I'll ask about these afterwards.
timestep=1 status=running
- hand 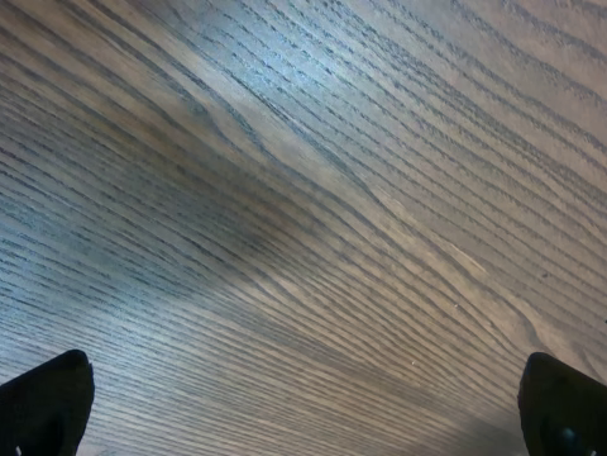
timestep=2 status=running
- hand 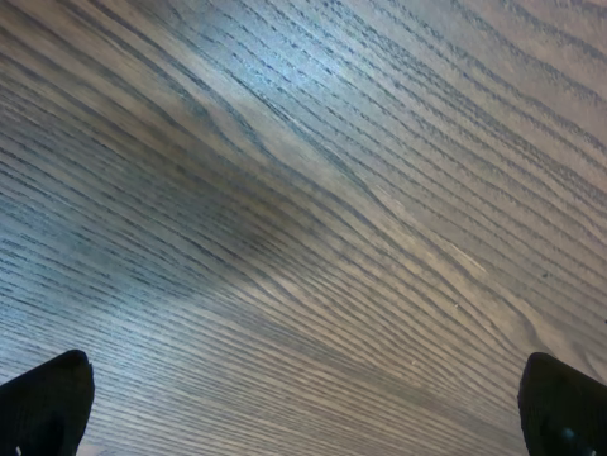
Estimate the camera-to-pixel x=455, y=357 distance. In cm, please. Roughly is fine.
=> 23 centimetres
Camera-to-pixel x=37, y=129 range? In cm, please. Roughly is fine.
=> 12 centimetres
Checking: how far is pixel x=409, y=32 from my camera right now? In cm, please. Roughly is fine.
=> 15 centimetres
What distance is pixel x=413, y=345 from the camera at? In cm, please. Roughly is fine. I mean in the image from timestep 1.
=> 21 centimetres
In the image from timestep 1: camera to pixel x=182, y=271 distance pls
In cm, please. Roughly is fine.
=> 16 centimetres
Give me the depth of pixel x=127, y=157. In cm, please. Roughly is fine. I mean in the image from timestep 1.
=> 14 centimetres
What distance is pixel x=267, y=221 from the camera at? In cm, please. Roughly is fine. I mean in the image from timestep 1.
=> 16 centimetres
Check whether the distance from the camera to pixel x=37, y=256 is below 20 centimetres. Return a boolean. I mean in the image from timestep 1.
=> true
